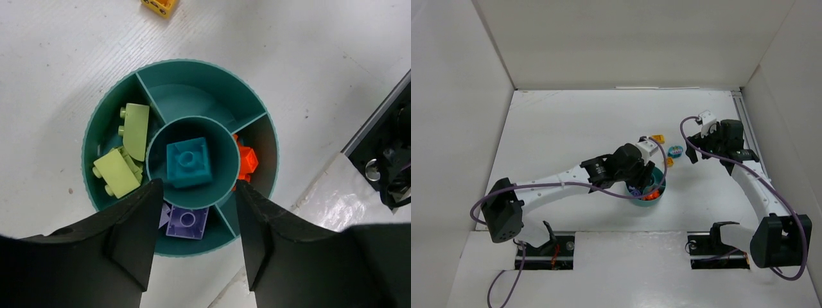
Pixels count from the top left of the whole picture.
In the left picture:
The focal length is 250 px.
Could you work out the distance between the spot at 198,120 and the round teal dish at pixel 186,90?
About 95 mm

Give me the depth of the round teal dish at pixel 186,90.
About 250 mm

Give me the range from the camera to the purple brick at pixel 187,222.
About 213 mm

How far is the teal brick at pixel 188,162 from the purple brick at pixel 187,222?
About 62 mm

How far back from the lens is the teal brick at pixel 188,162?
About 179 mm

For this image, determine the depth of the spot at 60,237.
About 66 mm

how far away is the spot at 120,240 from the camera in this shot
About 85 mm

